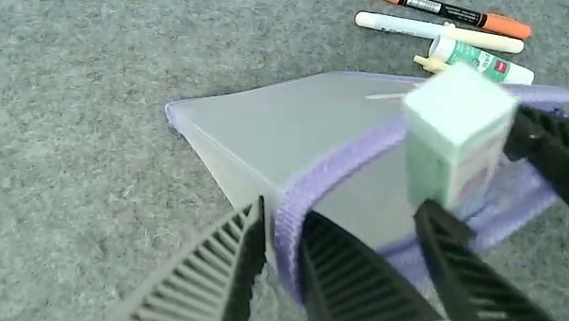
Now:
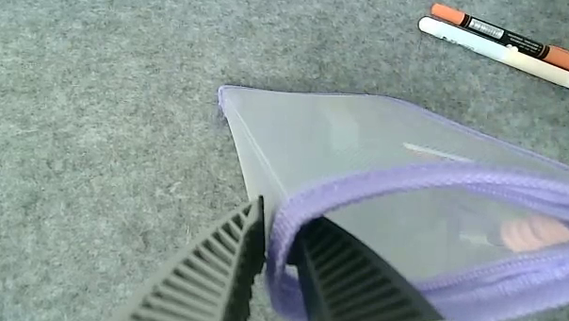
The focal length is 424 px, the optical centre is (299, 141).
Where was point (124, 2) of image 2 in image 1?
[59, 12]
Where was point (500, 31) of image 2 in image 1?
[438, 5]
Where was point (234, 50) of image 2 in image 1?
[176, 49]
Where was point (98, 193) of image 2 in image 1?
[50, 205]
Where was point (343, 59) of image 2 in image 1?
[286, 46]
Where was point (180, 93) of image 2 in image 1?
[125, 98]
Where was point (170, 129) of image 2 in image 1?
[118, 134]
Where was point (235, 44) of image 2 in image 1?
[176, 44]
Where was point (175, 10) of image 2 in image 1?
[113, 16]
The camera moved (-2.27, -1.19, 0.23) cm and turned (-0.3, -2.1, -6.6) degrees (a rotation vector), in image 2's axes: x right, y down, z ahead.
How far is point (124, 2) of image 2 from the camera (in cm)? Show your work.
Match in image 1: (59, 12)
Lens distortion: small
Corrected for the turn = (59, 12) rotated by (0.3, 2.1, 6.6) degrees = (95, -13)
Parallax in x = 95 - 124 = -29 px
Pixels from centre = 95 - 299 = -204 px
Depth = (focal length × move right - pixels from centre × move ahead) / parallax = (424 × (-2.27) - (-204) × 0.23) / (-29) = (-962.48 - (-46.92)) / (-29) = -915.56 / (-29) = 31.6 cm
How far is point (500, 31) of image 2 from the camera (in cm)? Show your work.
Match in image 1: (438, 5)
Lens distortion: small
Corrected for the turn = (438, 5) rotated by (0.3, 2.1, 6.6) degrees = (471, 19)
Parallax in x = 471 - 500 = -29 px
Pixels from centre = 471 - 299 = 172 px
Depth = (focal length × move right - pixels from centre × move ahead) / parallax = (424 × (-2.27) - 172 × 0.23) / (-29) = (-962.48 - 39.56) / (-29) = -1002.04 / (-29) = 34.6 cm
